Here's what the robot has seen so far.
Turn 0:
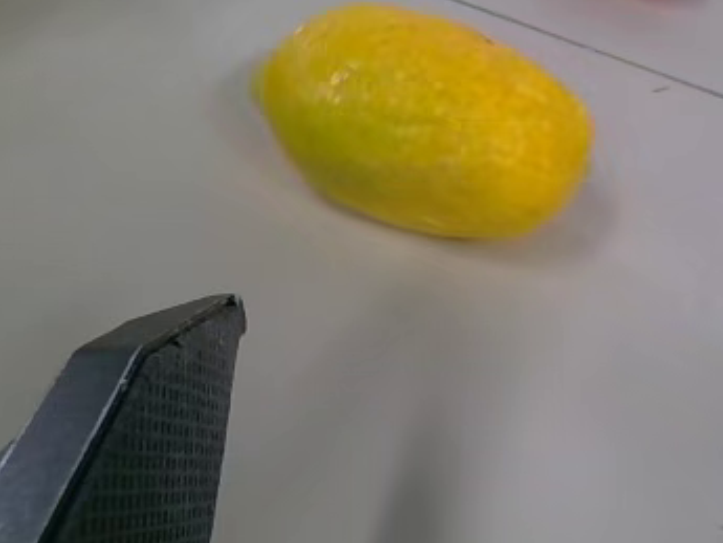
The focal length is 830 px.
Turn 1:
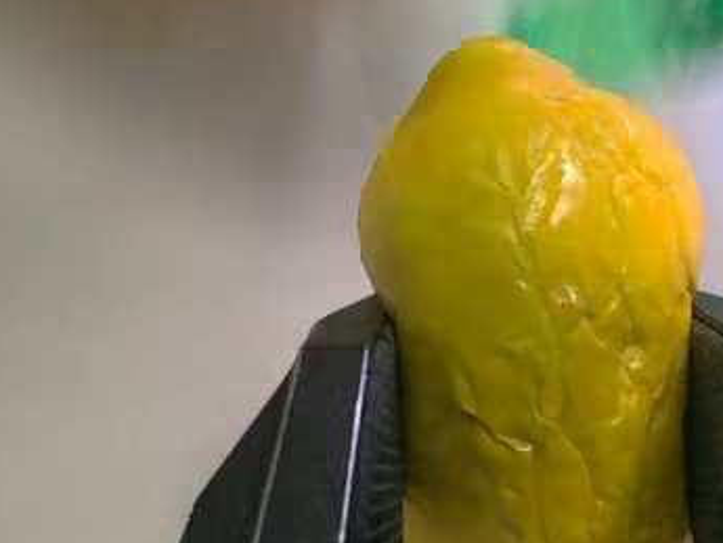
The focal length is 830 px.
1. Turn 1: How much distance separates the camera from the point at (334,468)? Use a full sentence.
Looking through the camera, the point at (334,468) is about 2.6 inches away.
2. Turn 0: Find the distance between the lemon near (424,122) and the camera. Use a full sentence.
The depth of the lemon near (424,122) is 7.0 inches.
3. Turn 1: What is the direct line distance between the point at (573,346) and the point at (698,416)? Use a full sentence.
The vector from the point at (573,346) to the point at (698,416) has a length of 0.6 inches.
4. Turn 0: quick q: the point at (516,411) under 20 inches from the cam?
yes
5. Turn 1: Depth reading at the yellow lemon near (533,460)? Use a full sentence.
The yellow lemon near (533,460) sits 3.0 inches from the camera.
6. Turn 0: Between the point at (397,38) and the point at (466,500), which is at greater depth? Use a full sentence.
Comparing how far the point at (397,38) and the point at (466,500) are from the camera, the farther is the point at (397,38).
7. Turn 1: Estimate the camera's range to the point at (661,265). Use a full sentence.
The depth of the point at (661,265) is 3.0 inches.
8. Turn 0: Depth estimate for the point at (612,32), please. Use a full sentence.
The range from the camera to the point at (612,32) is 11.2 inches.
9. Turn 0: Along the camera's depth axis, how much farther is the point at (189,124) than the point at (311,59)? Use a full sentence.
Relative to the camera, the point at (189,124) is deeper than the point at (311,59) by 1.2 inches.
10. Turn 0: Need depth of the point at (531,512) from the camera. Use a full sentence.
The picture puts the point at (531,512) at a depth of 5.9 inches.
